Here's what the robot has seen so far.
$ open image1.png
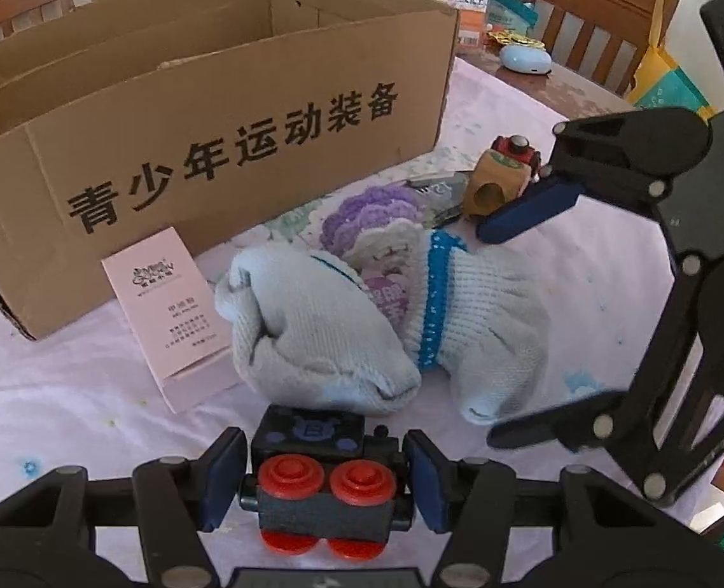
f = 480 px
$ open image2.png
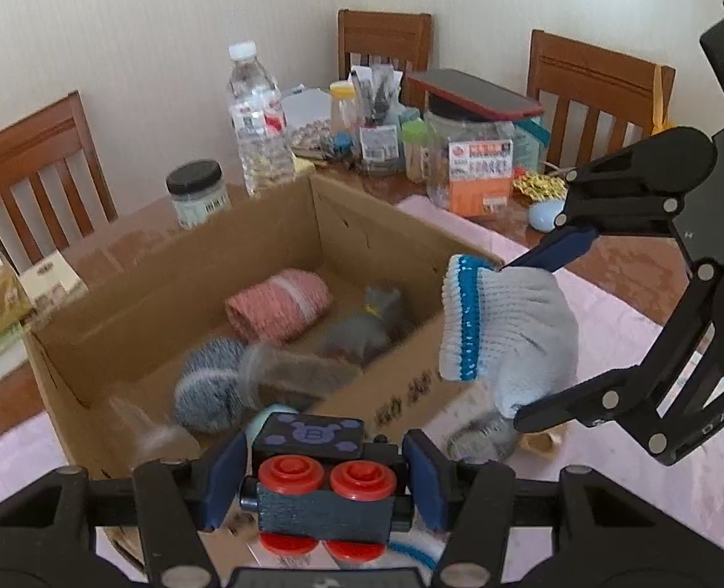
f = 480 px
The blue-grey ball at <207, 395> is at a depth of 32.2 centimeters.
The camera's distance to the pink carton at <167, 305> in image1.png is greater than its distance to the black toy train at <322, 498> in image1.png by 6.0 centimeters.
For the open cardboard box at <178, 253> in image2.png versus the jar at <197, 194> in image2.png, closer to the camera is the open cardboard box.
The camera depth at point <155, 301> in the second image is 37.9 centimeters.
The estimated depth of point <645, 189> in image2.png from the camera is 19.5 centimeters.
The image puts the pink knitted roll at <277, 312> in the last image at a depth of 40.0 centimeters.
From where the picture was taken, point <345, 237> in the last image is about 43.8 centimeters away.
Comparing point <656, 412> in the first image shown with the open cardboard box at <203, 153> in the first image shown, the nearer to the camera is point <656, 412> in the first image shown.
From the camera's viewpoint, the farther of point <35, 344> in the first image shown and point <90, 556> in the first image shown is point <35, 344> in the first image shown.
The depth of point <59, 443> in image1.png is 16.4 centimeters.
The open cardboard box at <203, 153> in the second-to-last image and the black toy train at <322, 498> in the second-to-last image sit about 15.8 centimeters from each other.
